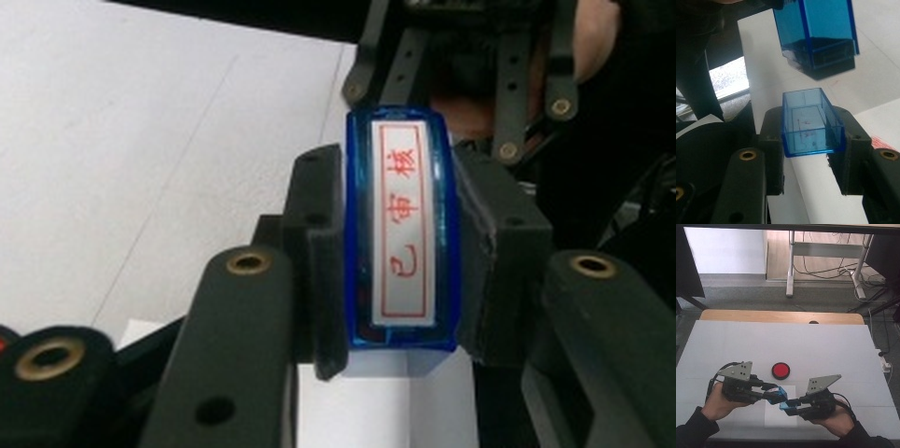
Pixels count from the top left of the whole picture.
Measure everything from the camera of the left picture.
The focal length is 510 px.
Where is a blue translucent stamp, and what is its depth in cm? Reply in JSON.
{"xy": [403, 236], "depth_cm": 9.9}
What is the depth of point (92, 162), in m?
0.338
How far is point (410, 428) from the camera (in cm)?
24.5
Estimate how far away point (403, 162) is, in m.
0.104
